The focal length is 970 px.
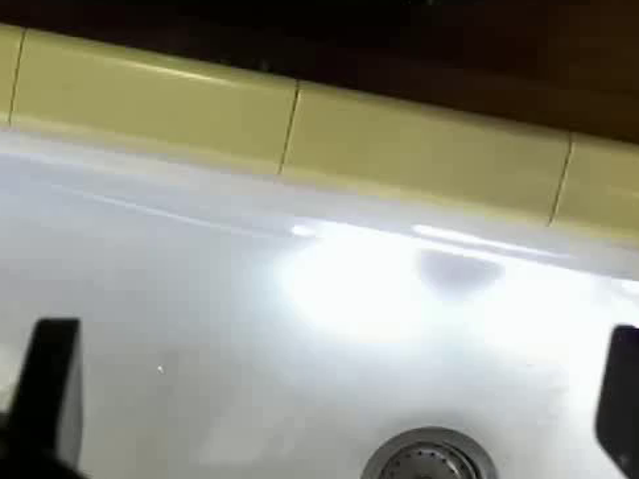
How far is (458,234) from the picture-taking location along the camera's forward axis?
624 mm

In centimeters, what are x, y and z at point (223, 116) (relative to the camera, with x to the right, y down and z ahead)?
(-5.6, -7.1, 56.1)

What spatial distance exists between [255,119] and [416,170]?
0.10 metres

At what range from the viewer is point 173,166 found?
1.964 feet

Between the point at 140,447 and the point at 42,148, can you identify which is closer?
the point at 42,148

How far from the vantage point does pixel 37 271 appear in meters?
0.69

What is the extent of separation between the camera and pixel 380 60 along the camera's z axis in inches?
58.24

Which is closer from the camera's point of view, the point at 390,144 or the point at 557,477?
the point at 390,144

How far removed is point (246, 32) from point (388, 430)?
820 mm

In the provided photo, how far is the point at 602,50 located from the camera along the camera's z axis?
1537mm

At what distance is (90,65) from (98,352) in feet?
0.83

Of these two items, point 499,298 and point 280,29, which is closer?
point 499,298

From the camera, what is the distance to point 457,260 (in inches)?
29.45

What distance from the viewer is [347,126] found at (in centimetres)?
57.2

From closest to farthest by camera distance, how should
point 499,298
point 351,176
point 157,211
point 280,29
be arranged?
point 351,176 < point 157,211 < point 499,298 < point 280,29

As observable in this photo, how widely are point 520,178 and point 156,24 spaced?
0.95m

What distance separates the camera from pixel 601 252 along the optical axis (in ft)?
2.03

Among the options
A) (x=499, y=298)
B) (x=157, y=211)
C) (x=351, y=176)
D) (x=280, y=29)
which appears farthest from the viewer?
(x=280, y=29)

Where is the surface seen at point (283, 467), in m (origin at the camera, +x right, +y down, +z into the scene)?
(-0.030, 0.181, 0.771)

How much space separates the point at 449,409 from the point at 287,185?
275 mm

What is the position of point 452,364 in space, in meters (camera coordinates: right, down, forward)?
(0.100, 0.097, 0.777)

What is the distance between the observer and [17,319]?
697 mm

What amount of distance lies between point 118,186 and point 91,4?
81.9cm
